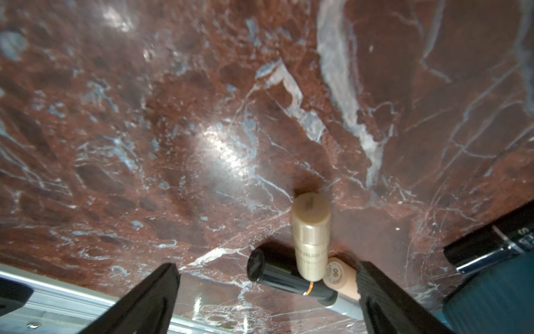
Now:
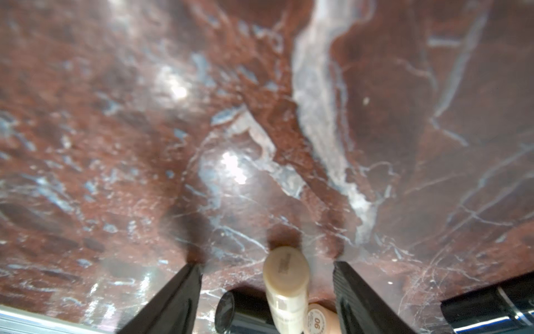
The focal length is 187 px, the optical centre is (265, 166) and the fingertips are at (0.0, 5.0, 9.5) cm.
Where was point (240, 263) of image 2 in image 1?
[268, 215]
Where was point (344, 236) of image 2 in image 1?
[356, 179]
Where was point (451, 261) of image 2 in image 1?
[448, 200]
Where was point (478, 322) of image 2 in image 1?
[477, 257]
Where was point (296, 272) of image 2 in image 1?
[319, 208]
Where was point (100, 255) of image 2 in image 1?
[151, 215]
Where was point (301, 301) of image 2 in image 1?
[323, 234]
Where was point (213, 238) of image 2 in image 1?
[248, 189]
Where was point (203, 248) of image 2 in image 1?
[239, 201]
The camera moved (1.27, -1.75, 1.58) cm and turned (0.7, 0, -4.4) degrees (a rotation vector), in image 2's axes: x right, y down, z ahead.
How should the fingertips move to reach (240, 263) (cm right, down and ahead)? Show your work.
Match in image 1: (268, 215)
Lens distortion: small
Without the rotation = (268, 215) rotated by (-0.7, 0, 4.4) degrees = (264, 218)
Disparity in y = 218 - 263 = -45 px
Pixels from centre = 218 - 166 = 52 px
Depth = (focal length * move down - pixels from centre * move ahead) / disparity = (187 * (-1.75) - 52 * 1.58) / (-45) = (-327.25 - 82.16) / (-45) = -409.41 / (-45) = 9.1 cm
Right of the camera: about -1.2 cm
Down from the camera: about 4.4 cm
From the fingertips = (right, down, depth) - fingertips = (-1.2, 4.4, 9.1) - (0.0, 5.0, 9.5) = (-1.2, -0.6, -0.4) cm
Between the fingers? yes
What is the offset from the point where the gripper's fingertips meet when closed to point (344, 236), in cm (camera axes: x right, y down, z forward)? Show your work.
Match in image 1: (356, 179)
Lens distortion: small, but non-square pixels can throw off triangulation
Depth by eye: about 8.2 cm
Right of the camera: about 3.5 cm
Down from the camera: about 2.9 cm
From the fingertips = (right, down, depth) - fingertips = (3.5, 2.9, 8.2) - (0.0, 5.0, 9.5) = (3.5, -2.1, -1.3) cm
Between the fingers? no
